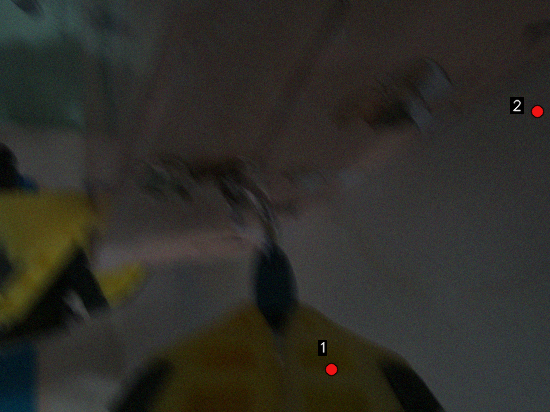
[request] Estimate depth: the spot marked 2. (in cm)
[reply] 8.2 centimetres
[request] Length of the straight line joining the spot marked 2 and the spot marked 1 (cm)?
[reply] 7.9 centimetres
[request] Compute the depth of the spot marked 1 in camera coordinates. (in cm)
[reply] 7.1 centimetres
